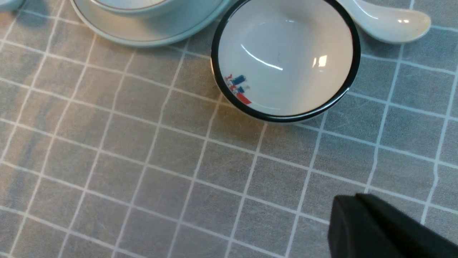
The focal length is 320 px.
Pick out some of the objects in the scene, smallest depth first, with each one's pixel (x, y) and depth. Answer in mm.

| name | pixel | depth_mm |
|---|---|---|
| white bowl with black rim | [278, 61] | 282 |
| white ceramic spoon | [390, 25] | 286 |

